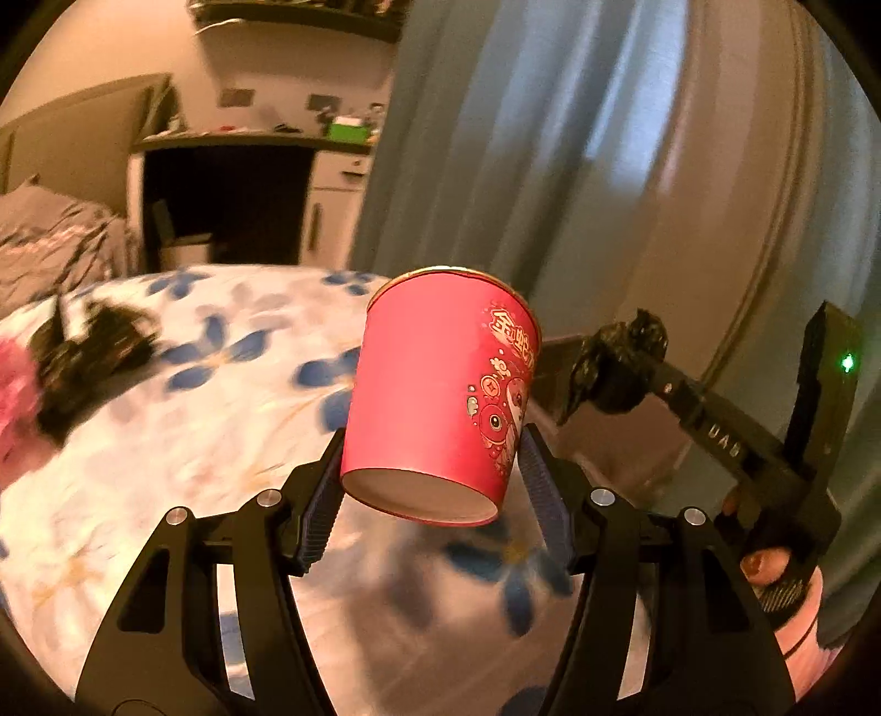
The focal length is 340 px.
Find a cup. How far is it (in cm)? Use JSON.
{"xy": [451, 344], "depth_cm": 10.3}
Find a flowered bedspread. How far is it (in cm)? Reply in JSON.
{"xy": [420, 620], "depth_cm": 13.3}
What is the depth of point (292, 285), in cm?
34.5
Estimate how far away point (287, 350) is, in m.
0.264
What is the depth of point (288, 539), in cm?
6.3
